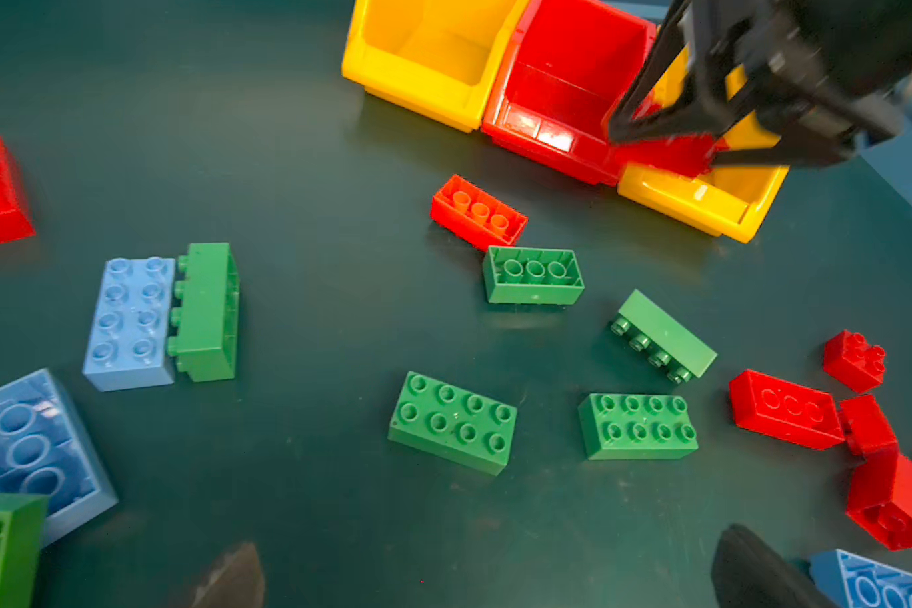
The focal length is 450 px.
Input: Scanning sideways across the image, starting from which edge, left or right, would the blue brick at (28, 446) turn up sooner?
Output: left
Input: Scanning the picture right to left like Arabic text, which would you reach first, the green lego at (632, 427) or the green brick at (445, 421)?
Output: the green lego
Input: Is the x-value of the green lego at (632, 427) larger than that of the green brick at (445, 421) in the image?
Output: yes
Input: Relative to the blue brick at (28, 446), is the camera's pointing error a leftward one?
Output: no
